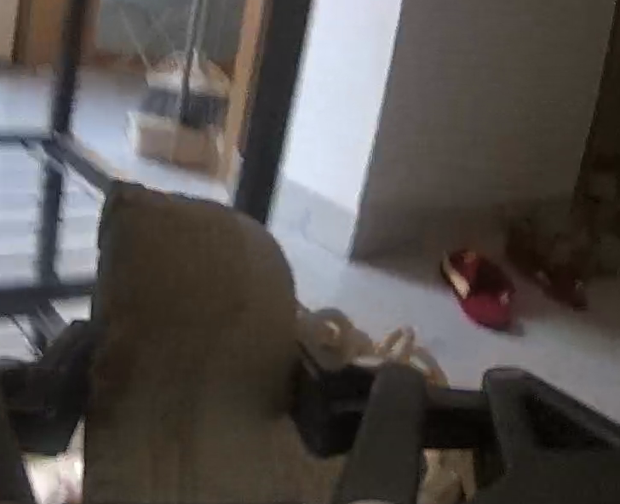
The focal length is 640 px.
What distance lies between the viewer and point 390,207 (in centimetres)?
126.7

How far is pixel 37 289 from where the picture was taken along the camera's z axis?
32.0 centimetres

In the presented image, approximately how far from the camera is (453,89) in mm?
1265

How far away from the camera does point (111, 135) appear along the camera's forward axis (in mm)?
1687

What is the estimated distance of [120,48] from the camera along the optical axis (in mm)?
2696

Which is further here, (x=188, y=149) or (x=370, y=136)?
(x=188, y=149)

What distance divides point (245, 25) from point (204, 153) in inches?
13.69

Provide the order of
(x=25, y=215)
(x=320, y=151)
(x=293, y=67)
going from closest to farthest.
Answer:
1. (x=293, y=67)
2. (x=25, y=215)
3. (x=320, y=151)

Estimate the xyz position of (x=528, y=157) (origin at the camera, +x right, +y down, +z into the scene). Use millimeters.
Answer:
(597, -238, 1629)

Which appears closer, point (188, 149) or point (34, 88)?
point (188, 149)

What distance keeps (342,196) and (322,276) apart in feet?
0.628

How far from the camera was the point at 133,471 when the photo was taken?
0.109 m

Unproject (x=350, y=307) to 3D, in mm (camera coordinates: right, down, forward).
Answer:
(67, 90, 1029)

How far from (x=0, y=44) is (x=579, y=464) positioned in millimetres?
2806

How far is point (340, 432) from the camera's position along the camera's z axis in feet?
0.348

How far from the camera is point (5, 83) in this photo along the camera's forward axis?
2.145m

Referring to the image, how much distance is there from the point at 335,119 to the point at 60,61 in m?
0.710

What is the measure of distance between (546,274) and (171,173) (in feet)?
2.990

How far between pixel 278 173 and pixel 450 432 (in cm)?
31.6

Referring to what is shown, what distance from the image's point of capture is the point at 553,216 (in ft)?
5.715

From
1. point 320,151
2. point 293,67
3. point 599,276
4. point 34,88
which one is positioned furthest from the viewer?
point 34,88

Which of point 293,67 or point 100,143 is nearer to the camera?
point 293,67

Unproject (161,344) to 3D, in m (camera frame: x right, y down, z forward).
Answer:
(-0.028, 0.018, 0.116)
